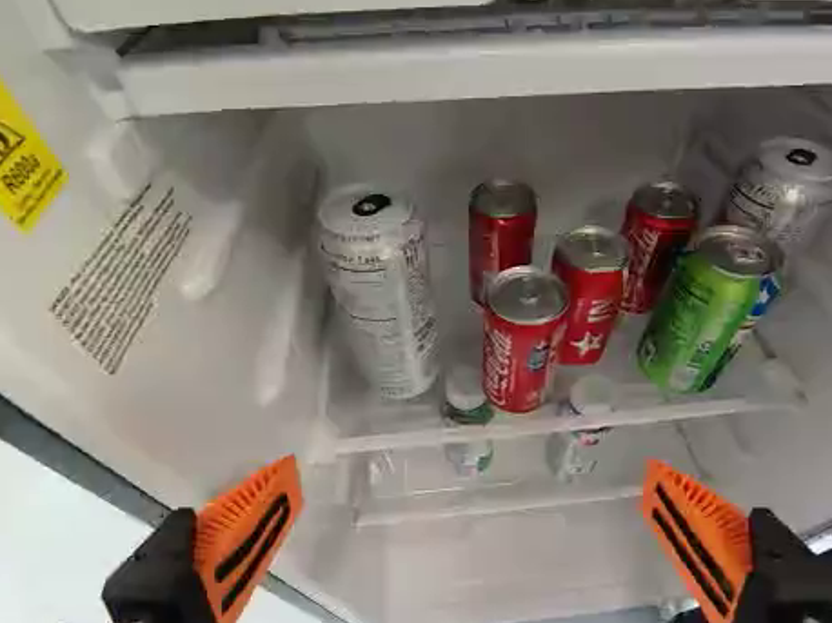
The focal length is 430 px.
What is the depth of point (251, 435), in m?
0.241
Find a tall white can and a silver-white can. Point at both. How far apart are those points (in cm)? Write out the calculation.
Tall white can: pixel (380, 295), depth ≈ 26.6 cm
Silver-white can: pixel (785, 191), depth ≈ 27.2 cm
Gap across the image ≈ 26.4 cm
Depth gap = 27.2 - 26.6 = 0.6 cm
Total distance = √(gap across the image² + depth gap²) = √(26.4² + 0.6²) = 26.4 cm
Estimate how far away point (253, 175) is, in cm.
26.2
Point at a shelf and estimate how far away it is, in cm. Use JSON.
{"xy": [562, 420], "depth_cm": 34.1}
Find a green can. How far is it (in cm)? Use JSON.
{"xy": [705, 311], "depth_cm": 28.4}
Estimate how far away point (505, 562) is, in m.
0.630
